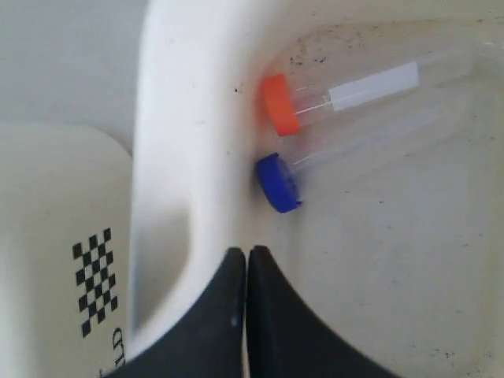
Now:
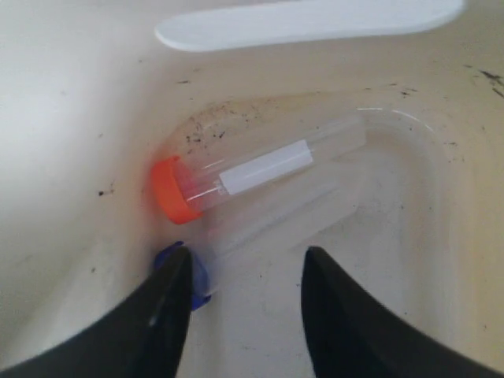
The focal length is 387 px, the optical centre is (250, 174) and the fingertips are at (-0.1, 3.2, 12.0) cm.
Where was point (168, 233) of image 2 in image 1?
[266, 145]
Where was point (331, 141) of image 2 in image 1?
[437, 68]
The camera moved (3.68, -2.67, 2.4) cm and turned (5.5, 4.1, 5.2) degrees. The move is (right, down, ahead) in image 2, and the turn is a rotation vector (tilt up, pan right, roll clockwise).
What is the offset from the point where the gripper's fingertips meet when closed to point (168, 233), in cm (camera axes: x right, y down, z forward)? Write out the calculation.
In image 1: (266, 145)
Lens distortion: small
Corrected for the turn = (266, 145) rotated by (-5.5, -4.1, -5.2) degrees = (237, 182)
Shift in x = 237 − 168 = 69 px
Pixels from centre = 237 − 250 = -13 px
Depth = (focal length × move right − pixels from centre × move ahead) / shift = (387 × 3.68 − (-13) × 2.4) / 69 = (1424.16 − (-31.2)) / 69 = 1455.36 / 69 = 21.1 cm
Right of the camera = (x − centre x) × depth / focal length = (168 − 250) × 21.1 / 387 = -4.5 cm
Down from the camera = (y − centre y) × depth / focal length = (233 − 174) × 21.1 / 387 = 3.2 cm
From the fingertips = (right, down, depth) − fingertips = (-4.5, 3.2, 21.1) − (-0.1, 3.2, 12.0) = (-4.4, 0.0, 9.1) cm
Is that point where the fingertips would close? no
